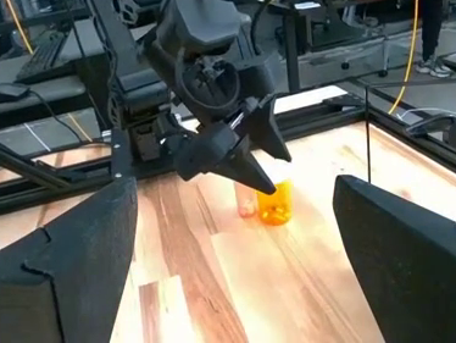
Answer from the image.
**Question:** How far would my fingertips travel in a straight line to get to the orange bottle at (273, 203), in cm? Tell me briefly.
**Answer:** Around 34.8 centimetres, I'd say.

